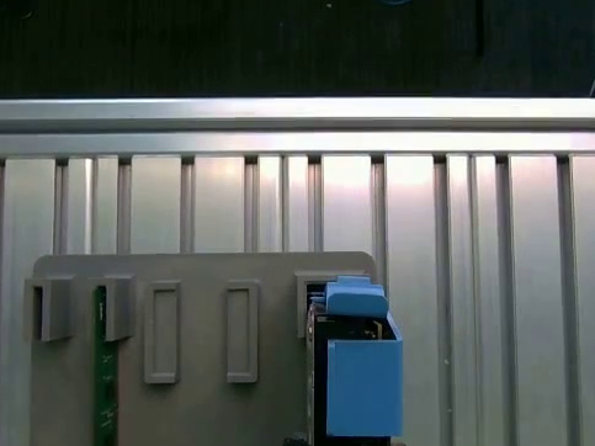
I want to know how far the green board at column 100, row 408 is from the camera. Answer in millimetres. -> 263 mm or so.
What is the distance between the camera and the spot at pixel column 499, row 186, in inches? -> Depth: 12.2 in.
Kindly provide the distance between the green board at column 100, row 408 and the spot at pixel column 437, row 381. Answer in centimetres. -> Just about 19.7 cm.
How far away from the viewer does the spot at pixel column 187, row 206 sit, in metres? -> Looks like 0.308 m.
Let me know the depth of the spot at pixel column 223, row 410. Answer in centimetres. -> The depth is 28.1 cm.
